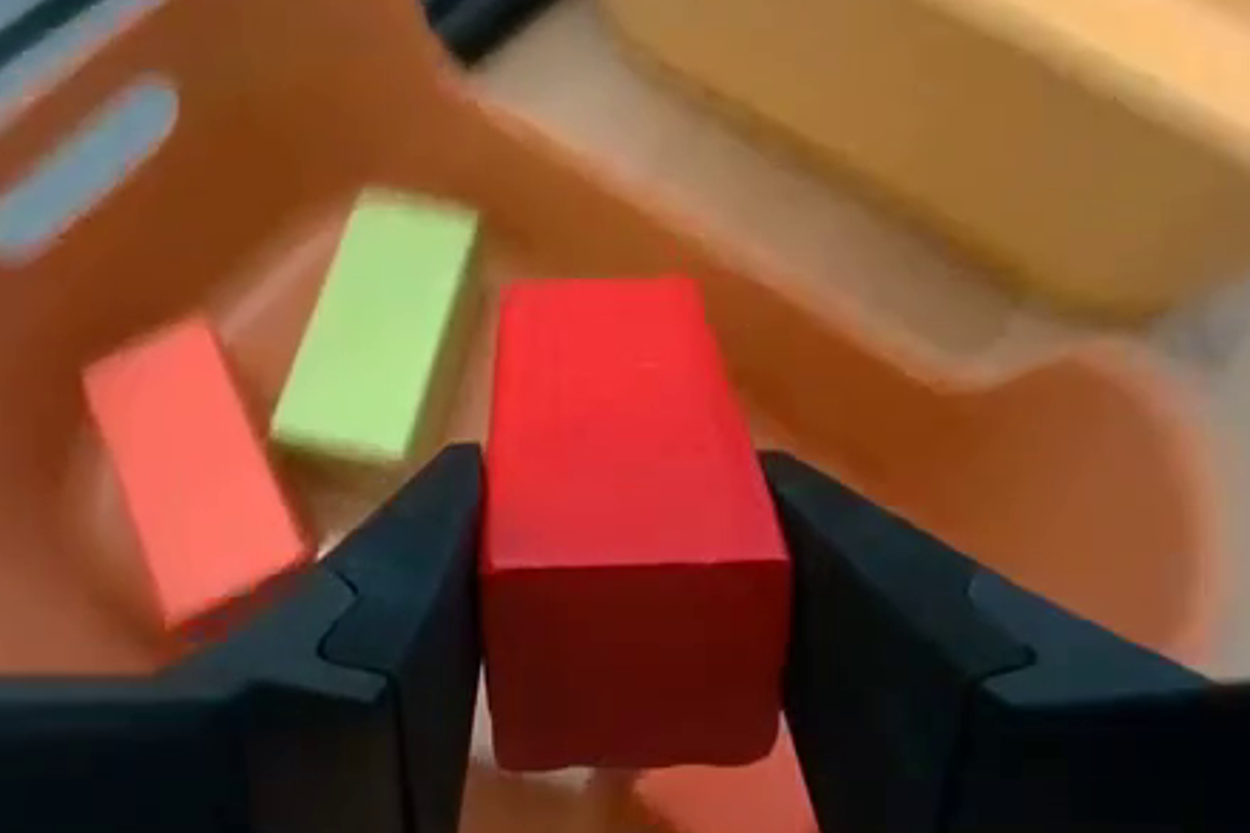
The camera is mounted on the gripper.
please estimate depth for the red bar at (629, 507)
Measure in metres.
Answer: 0.090 metres.
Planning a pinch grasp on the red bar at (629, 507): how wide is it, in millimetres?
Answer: 28 millimetres.
